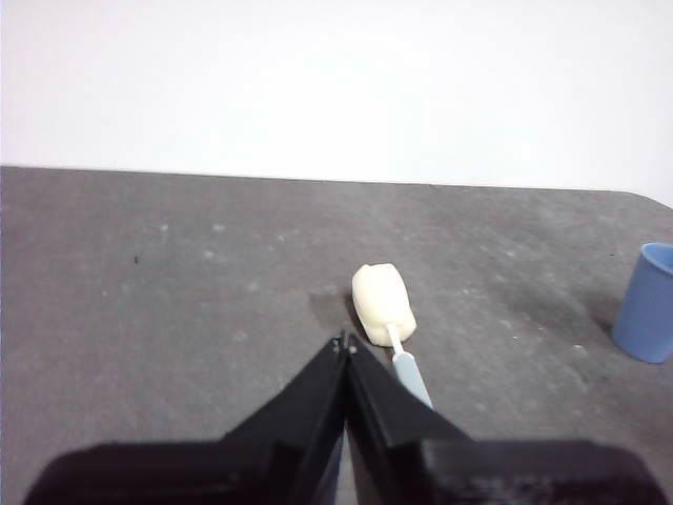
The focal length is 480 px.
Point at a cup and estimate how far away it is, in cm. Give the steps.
Pixel: (644, 325)
Opposite edges: (642, 246), (642, 360)
Apparent size = 360 - 246 = 114 px
Physical size ≈ 12.2 cm
Distance from the camera = focal length · physical size / apparent size = 480 · 12.2 / 114 = 51.4 cm
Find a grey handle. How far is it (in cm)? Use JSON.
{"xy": [405, 365], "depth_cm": 40.6}
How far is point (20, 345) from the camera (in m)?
0.38
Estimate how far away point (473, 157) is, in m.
0.91
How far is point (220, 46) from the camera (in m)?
0.68
